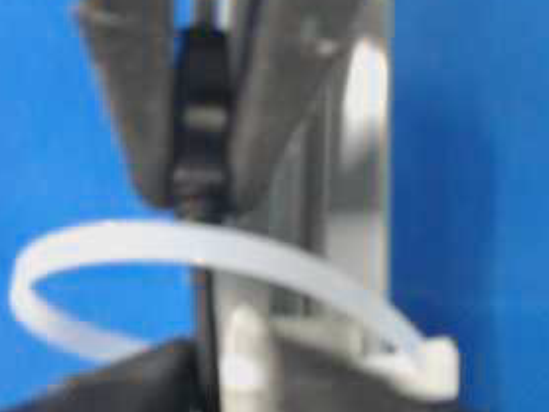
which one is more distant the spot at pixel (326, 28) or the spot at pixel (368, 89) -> The spot at pixel (368, 89).
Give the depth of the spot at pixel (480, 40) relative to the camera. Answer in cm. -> About 26.8 centimetres.
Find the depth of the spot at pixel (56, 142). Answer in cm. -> About 25.6 centimetres.
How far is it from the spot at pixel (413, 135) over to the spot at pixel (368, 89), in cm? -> About 2.6 centimetres.
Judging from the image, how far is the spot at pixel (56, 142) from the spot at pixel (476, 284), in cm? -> About 8.7 centimetres.
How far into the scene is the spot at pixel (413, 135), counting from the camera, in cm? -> About 25.7 centimetres.
